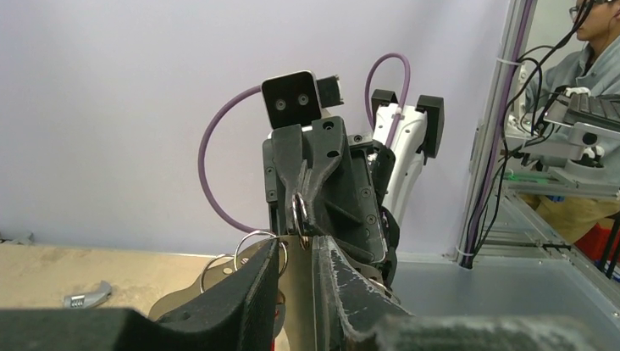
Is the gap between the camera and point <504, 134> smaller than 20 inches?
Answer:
no
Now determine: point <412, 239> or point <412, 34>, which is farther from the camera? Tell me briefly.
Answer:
Point <412, 239> is further.
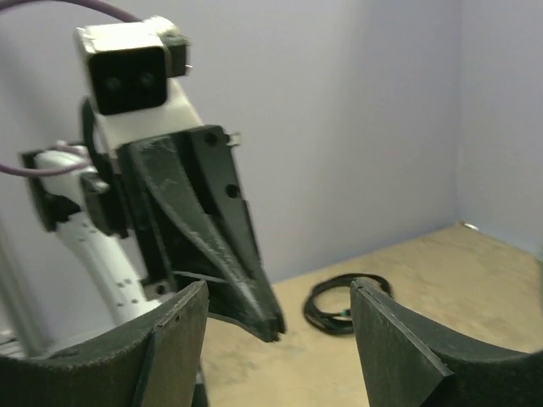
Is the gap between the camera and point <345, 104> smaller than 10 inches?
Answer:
no
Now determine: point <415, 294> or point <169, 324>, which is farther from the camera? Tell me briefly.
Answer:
Point <415, 294> is further.
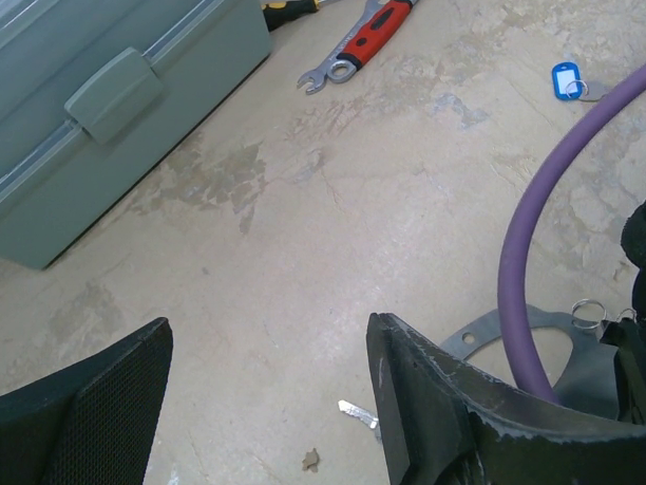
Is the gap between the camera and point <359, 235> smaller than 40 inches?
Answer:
yes
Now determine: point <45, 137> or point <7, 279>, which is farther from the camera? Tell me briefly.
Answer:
Point <7, 279> is further.
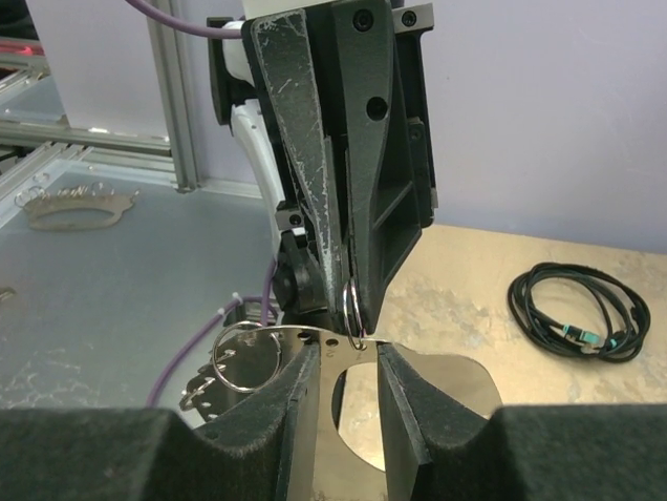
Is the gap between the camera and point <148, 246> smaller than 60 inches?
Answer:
yes
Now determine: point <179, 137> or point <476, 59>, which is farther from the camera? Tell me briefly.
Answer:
Point <179, 137> is further.
